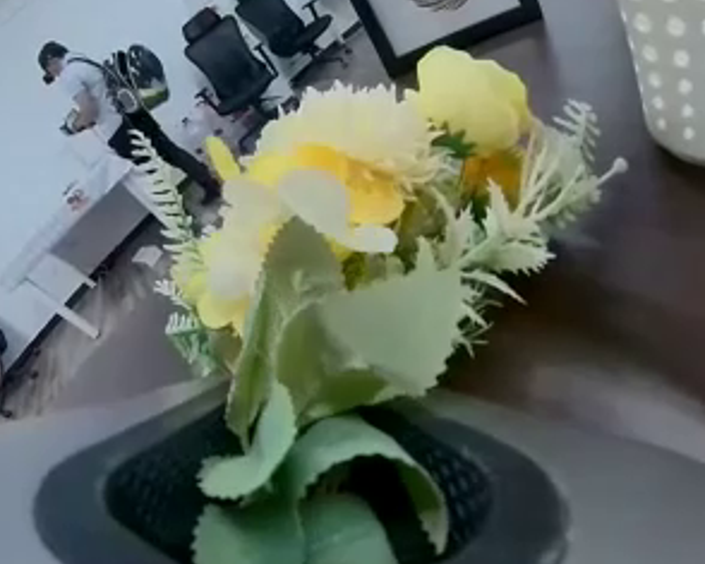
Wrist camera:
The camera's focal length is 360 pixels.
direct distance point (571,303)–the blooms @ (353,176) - 9 cm
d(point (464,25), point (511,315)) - 27 cm
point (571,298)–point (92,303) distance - 330 cm
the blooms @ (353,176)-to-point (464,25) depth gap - 17 cm
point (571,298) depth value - 13 cm
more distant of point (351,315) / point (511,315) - point (511,315)
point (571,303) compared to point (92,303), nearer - point (571,303)
